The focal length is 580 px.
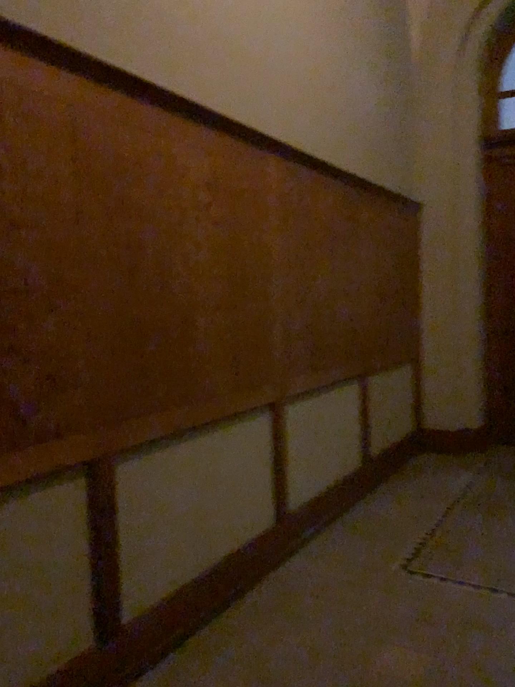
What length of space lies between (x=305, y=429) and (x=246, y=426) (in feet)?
2.36

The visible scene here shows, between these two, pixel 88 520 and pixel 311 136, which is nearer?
pixel 88 520

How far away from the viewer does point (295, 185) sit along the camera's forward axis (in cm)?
345

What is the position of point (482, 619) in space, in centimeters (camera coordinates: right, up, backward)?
(98, -122, -248)

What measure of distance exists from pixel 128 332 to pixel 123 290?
0.17m

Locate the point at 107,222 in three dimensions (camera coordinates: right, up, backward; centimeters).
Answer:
(-55, 41, -211)

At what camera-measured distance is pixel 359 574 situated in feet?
9.57

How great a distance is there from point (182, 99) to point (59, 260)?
1.04 m

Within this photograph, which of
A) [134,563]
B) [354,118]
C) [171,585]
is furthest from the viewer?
[354,118]

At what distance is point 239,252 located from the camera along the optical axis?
2910mm

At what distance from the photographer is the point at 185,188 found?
8.27 ft

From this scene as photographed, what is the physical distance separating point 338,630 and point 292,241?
2055 millimetres

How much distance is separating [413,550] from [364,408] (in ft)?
5.02

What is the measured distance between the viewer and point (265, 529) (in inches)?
126

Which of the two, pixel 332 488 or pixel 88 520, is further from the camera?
pixel 332 488

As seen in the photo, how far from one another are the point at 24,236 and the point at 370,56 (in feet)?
12.5

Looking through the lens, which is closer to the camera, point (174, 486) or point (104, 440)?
point (104, 440)

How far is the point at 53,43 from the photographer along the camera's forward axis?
6.27 feet

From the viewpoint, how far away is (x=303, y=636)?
7.89 ft

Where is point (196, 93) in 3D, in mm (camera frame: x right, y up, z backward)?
(-279, 1112, -2648)

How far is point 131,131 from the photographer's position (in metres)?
2.23

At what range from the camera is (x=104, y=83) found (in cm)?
208

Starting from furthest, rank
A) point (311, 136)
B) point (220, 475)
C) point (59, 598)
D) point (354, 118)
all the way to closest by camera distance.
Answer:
1. point (354, 118)
2. point (311, 136)
3. point (220, 475)
4. point (59, 598)
